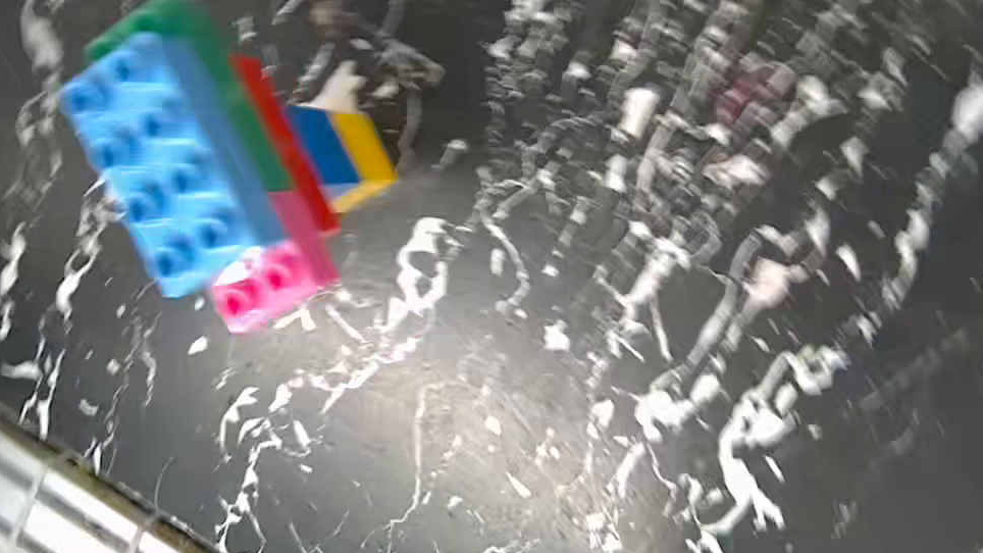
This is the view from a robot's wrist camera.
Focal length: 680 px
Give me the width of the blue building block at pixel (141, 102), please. About 3.6 centimeters
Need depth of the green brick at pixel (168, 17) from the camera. About 20.8 centimeters
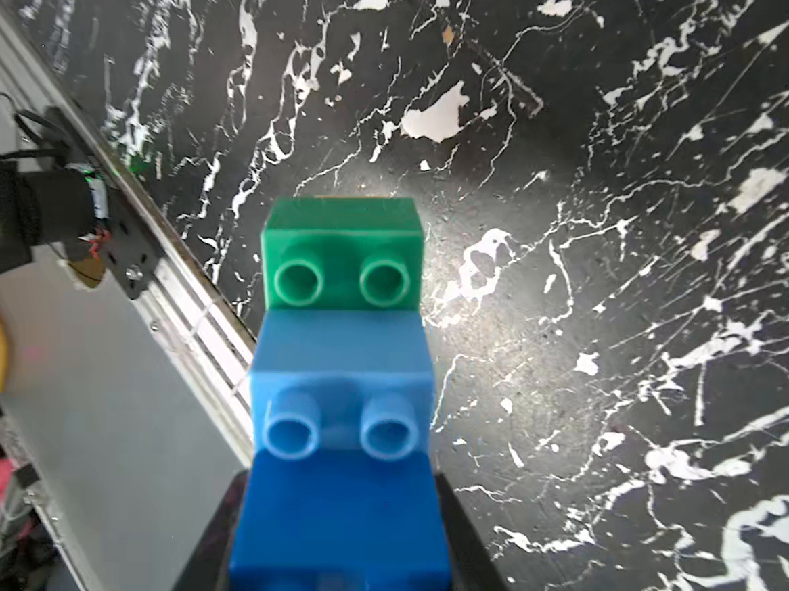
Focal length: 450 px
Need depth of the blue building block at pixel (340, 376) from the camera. About 7.5 centimeters
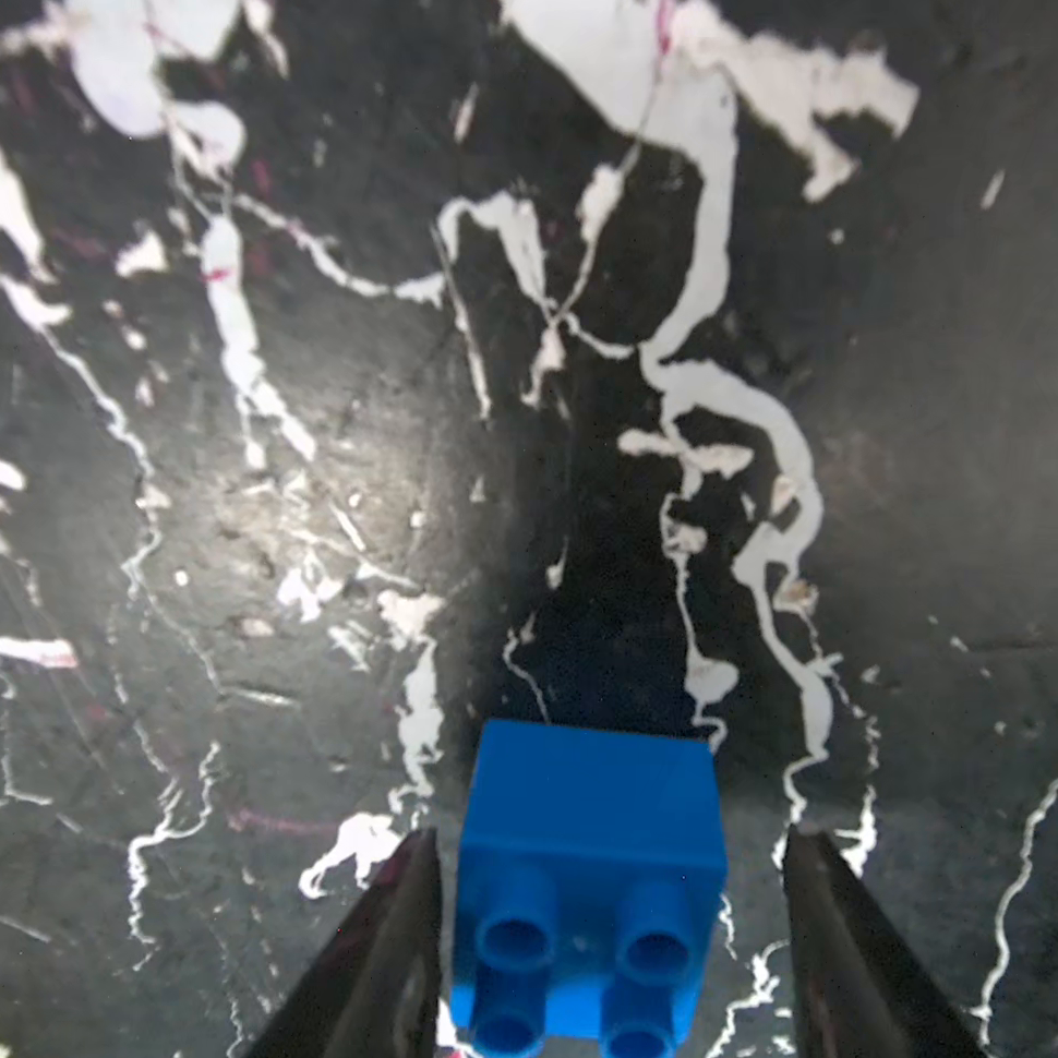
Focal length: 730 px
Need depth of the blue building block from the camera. About 8.4 centimeters
